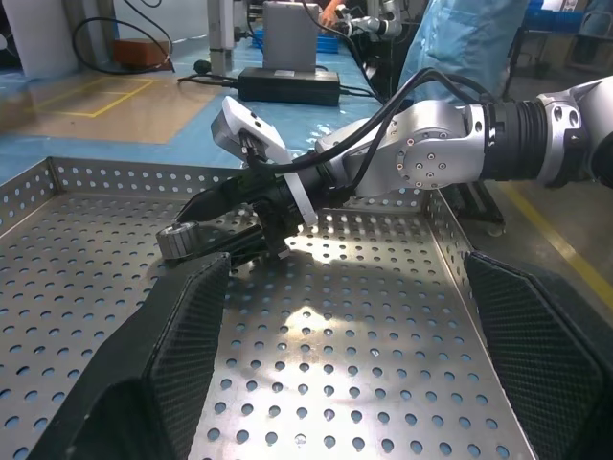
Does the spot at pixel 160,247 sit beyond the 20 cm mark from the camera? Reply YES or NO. YES
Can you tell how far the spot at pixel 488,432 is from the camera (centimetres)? 19.3 cm
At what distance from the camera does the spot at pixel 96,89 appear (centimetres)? 77.4 cm
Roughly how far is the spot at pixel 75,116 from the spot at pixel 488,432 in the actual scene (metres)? 0.703 m
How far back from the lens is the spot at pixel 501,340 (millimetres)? 84 mm
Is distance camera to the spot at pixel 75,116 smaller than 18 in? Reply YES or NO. NO
